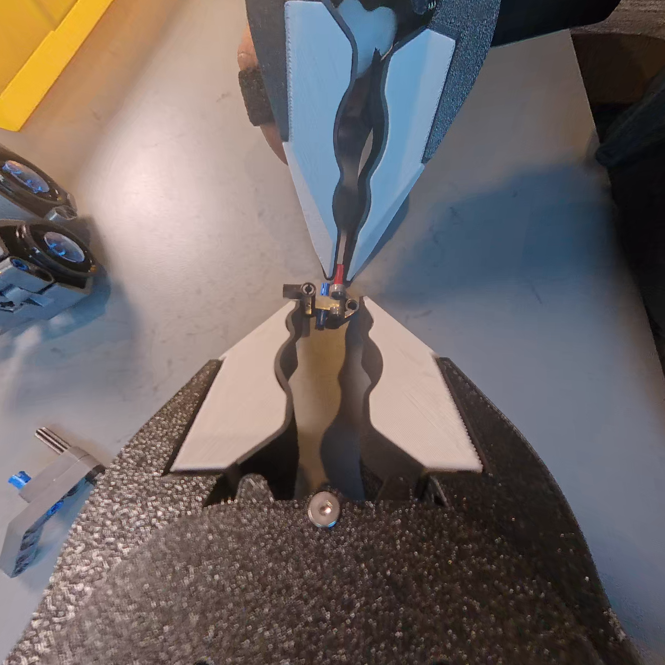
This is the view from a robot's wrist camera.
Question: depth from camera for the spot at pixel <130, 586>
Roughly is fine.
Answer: Maybe 4cm.

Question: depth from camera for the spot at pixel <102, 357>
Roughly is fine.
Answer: Maybe 15cm.

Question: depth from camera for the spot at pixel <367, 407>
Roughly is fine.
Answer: Maybe 8cm.

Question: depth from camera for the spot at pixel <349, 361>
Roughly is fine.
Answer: Maybe 15cm.

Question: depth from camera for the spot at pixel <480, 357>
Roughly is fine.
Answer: Maybe 15cm.

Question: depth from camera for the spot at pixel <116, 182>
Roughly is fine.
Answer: Maybe 17cm.

